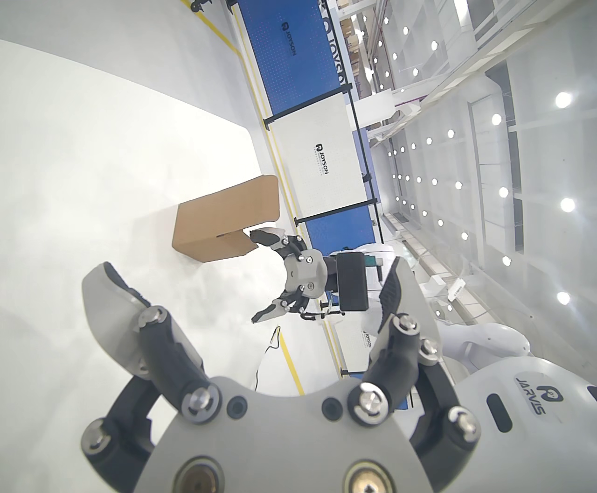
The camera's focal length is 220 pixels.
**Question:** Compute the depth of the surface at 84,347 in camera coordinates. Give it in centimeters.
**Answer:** 20.4cm

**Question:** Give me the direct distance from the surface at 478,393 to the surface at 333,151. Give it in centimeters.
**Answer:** 282.5cm

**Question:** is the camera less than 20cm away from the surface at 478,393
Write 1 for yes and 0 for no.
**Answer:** 0

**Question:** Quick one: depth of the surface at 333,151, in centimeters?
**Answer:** 275.7cm

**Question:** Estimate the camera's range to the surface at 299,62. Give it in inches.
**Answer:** 98.9in

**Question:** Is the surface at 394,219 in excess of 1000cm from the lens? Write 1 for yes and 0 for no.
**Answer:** 0

